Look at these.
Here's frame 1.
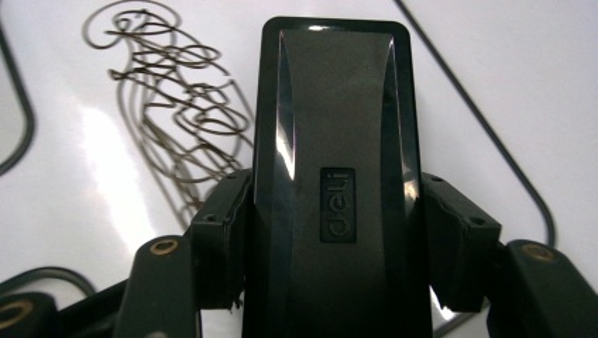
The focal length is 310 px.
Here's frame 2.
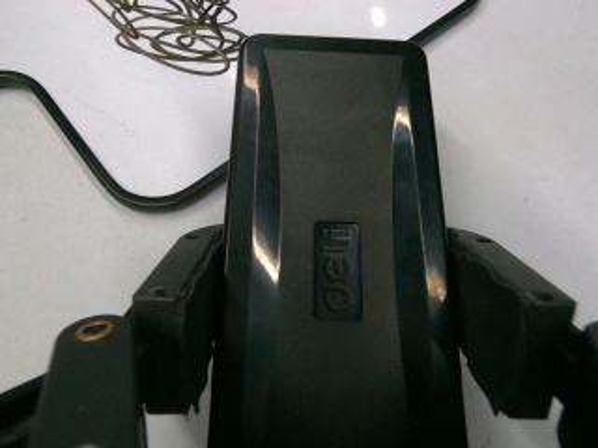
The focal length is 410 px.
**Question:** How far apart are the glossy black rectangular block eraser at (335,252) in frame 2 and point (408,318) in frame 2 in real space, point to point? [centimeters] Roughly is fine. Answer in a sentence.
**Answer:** I'd say 2 cm.

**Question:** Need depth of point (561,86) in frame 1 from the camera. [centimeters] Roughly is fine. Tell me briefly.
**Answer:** 14 cm or so.

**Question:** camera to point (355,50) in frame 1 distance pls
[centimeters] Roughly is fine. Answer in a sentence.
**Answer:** It's roughly 9 cm from the lens.

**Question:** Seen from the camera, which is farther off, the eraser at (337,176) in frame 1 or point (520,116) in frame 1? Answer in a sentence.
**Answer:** That's point (520,116) in frame 1.

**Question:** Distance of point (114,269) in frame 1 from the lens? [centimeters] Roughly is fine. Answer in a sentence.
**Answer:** It's roughly 10 cm from the lens.

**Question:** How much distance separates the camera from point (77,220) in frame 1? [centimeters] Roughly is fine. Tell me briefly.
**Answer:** About 11 cm.

